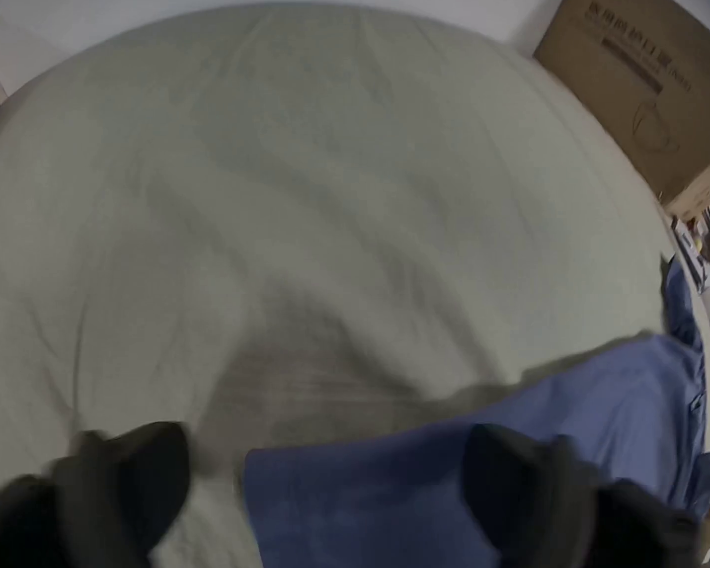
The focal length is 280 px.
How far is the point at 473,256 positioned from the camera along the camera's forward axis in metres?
0.160

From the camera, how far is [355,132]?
18.9 centimetres

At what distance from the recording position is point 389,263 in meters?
0.146

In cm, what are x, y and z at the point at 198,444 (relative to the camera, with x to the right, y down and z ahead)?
(-6.4, 6.7, 9.3)

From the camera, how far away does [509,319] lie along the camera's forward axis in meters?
0.147

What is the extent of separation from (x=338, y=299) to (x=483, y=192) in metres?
0.138

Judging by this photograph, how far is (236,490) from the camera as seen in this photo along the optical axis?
0.089 metres

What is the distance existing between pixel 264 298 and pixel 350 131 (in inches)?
5.51

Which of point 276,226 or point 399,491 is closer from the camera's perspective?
point 399,491

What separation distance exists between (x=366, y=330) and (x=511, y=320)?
87 millimetres

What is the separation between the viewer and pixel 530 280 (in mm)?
163

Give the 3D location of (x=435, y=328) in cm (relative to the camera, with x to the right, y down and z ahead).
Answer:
(4.1, 2.2, 13.6)

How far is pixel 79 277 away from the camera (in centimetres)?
10.8

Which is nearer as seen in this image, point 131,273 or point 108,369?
point 108,369

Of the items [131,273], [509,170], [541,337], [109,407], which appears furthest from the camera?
[509,170]

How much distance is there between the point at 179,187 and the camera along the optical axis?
14.3 centimetres

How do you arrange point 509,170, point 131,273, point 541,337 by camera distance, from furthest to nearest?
1. point 509,170
2. point 541,337
3. point 131,273

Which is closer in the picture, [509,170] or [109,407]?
[109,407]

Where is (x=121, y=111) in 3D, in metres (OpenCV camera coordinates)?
(-0.213, -0.168, 0.170)

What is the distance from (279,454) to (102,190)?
0.652 ft

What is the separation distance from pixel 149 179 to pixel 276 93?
128 mm

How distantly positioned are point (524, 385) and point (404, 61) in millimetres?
357

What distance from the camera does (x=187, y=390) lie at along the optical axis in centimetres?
10.2
